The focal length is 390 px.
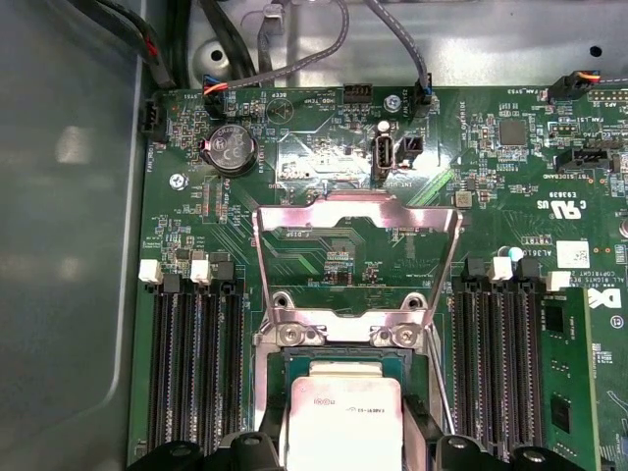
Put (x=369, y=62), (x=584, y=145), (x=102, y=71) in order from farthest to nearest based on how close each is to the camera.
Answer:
(x=369, y=62)
(x=584, y=145)
(x=102, y=71)

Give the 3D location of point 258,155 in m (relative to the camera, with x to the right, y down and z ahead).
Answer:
(-0.024, -0.038, 0.172)

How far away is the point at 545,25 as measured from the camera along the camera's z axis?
18.8 centimetres

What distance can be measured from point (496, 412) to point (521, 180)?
0.10 m

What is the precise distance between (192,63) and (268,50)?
0.127ft

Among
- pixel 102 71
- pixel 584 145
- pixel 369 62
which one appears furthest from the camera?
pixel 369 62

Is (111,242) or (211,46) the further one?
(211,46)

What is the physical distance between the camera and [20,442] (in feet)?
0.36

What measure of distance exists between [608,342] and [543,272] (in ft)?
0.12

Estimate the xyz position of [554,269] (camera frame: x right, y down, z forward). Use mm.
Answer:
(101, 12, 161)

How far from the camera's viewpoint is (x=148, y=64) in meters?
0.16

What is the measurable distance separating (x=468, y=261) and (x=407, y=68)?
10.2 centimetres

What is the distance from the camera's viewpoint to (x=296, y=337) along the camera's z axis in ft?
0.51

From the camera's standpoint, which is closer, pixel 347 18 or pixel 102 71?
pixel 102 71

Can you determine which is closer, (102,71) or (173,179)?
(102,71)

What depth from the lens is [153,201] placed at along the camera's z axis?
0.17 m

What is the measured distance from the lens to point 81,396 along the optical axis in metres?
0.14

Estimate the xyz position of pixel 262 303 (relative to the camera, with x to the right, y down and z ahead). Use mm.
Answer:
(-21, 26, 164)

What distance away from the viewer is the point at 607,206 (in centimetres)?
16.3

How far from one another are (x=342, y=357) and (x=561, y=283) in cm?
8.6

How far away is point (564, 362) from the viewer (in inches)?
5.43

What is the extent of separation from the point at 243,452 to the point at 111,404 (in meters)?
0.09

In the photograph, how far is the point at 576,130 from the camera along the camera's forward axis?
168mm
